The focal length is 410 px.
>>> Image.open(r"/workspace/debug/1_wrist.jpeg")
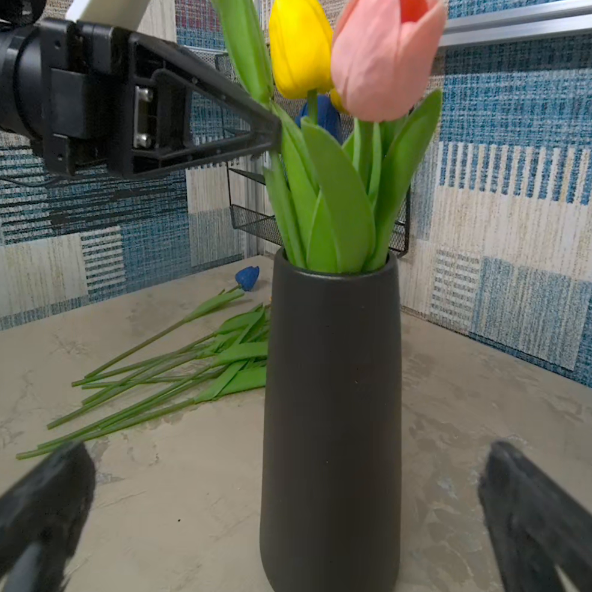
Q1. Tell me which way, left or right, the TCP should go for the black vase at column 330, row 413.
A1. right

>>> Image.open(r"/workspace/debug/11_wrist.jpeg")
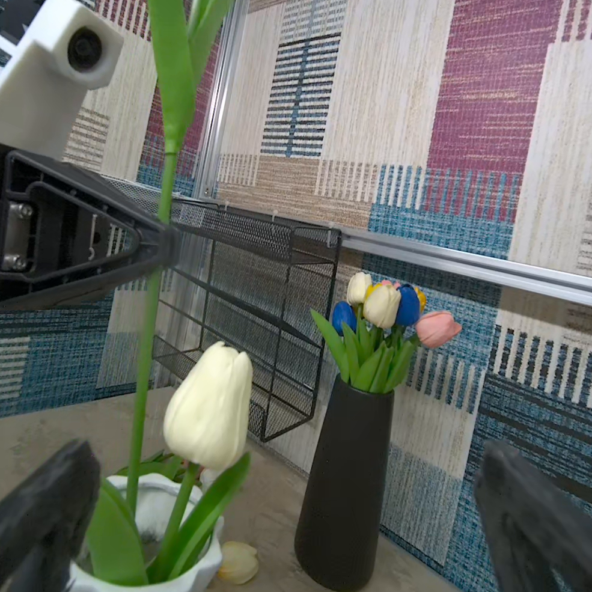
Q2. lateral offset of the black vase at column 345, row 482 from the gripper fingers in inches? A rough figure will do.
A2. right 3

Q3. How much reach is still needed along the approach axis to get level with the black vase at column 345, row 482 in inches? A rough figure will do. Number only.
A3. 9

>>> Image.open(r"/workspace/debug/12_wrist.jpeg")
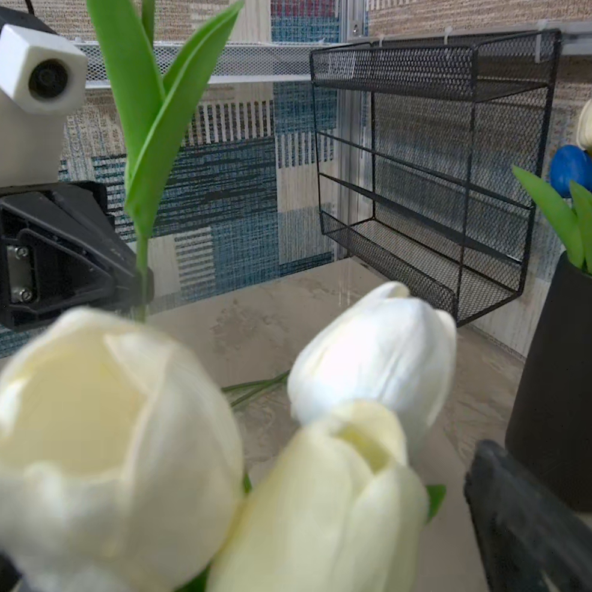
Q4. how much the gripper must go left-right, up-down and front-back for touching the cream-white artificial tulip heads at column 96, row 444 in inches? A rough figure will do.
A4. left 1; up 2; back 1

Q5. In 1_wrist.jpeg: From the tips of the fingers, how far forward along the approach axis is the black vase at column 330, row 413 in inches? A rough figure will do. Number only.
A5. 4

